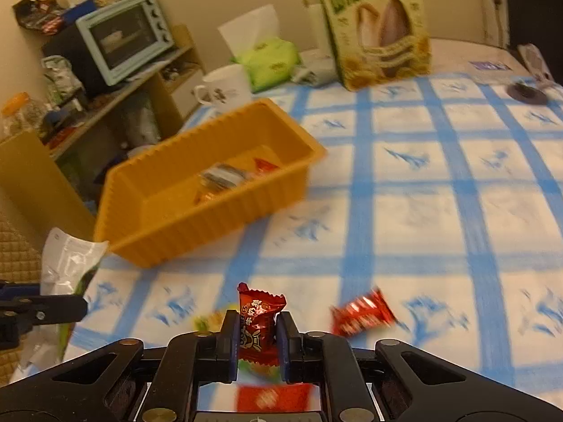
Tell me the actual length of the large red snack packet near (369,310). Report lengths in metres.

0.048

